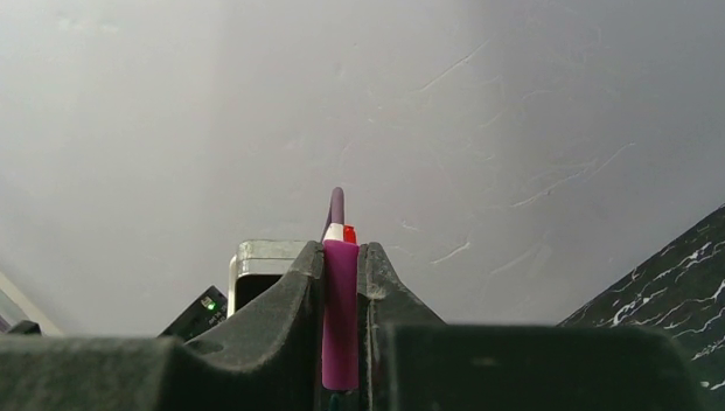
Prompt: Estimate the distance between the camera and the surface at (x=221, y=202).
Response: The surface at (x=221, y=202) appears at a camera distance of 693mm.

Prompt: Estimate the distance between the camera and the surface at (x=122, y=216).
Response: The surface at (x=122, y=216) appears at a camera distance of 718mm.

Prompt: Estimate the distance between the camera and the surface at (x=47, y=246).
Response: The surface at (x=47, y=246) appears at a camera distance of 746mm.

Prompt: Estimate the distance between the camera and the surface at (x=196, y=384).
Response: The surface at (x=196, y=384) appears at a camera distance of 43mm.

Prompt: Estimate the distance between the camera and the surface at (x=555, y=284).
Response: The surface at (x=555, y=284) appears at a camera distance of 656mm.

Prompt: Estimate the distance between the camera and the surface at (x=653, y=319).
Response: The surface at (x=653, y=319) appears at a camera distance of 506mm.

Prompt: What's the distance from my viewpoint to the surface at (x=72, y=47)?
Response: The surface at (x=72, y=47) has a depth from the camera of 668mm.

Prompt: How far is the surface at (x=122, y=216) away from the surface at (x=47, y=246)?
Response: A straight line from the surface at (x=122, y=216) to the surface at (x=47, y=246) would be 134mm long.

